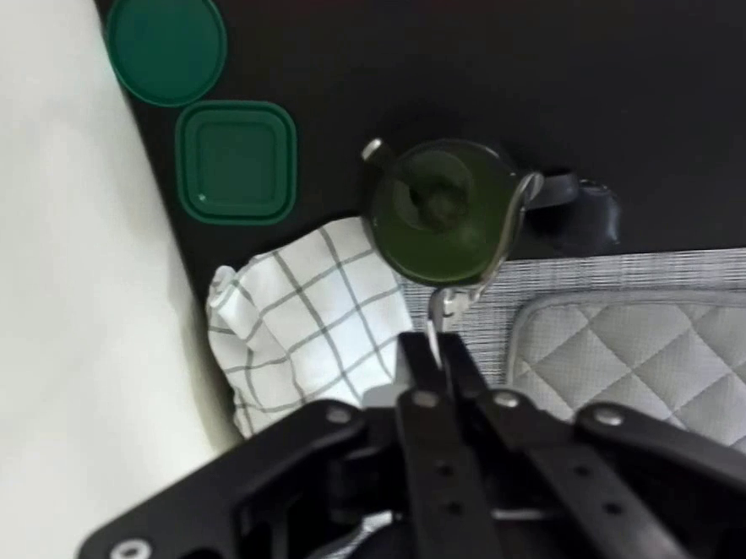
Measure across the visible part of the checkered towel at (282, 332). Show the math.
Physical size ≈ 15.1 cm
Opposite edges: (214, 355), (402, 294)
Apparent size = √((402 - 214)² + (355 - 294)²) = 198 px
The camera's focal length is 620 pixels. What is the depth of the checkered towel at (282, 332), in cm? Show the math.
Depth = focal length × physical size / apparent size = 620 × 15.1 / 198 = 47.3 cm
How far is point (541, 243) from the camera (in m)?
0.46
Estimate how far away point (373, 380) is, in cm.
46.5
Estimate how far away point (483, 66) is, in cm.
42.8
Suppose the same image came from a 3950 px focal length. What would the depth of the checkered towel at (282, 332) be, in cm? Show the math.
Depth = focal length × physical size / apparent size = 3950 × 15.1 / 198 = 301.2 cm
